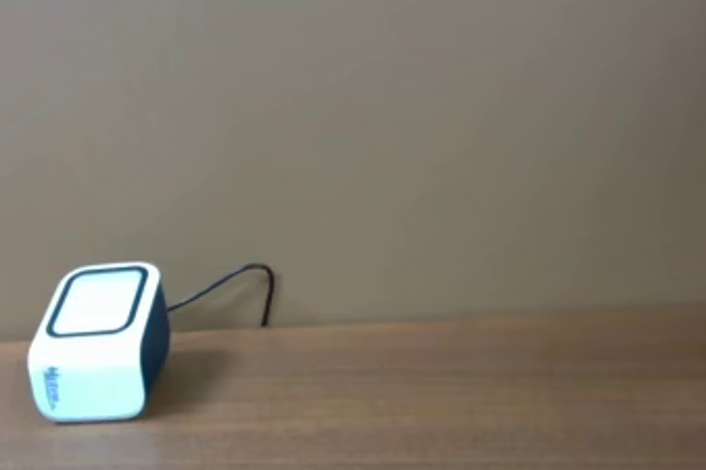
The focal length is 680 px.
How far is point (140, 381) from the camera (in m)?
0.501
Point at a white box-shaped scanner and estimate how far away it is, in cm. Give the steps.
Pixel: (101, 339)
Edges: (34, 342), (168, 342)
Apparent span = 168 − 34 = 134 px
True span ≈ 10.3 cm
Depth = focal length × true span ÷ apparent span = 680 × 10.3 ÷ 134 = 52.3 cm
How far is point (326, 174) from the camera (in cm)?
57.7
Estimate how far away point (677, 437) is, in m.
0.416
